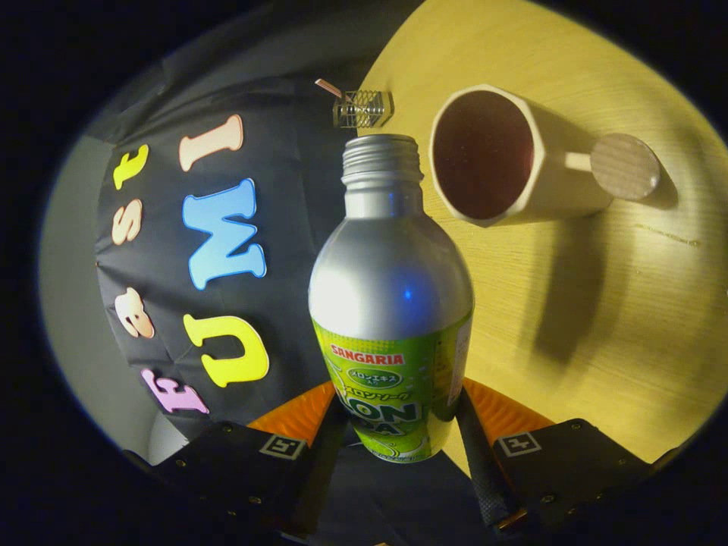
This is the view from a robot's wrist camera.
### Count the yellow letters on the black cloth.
Two letters

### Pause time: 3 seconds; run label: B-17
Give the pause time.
3 seconds

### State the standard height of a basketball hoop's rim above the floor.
10 feet (about 3.05 m)

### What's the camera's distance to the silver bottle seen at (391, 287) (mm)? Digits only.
73

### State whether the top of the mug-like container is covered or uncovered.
The top of the container is uncovered.

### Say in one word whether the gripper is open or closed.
Closed

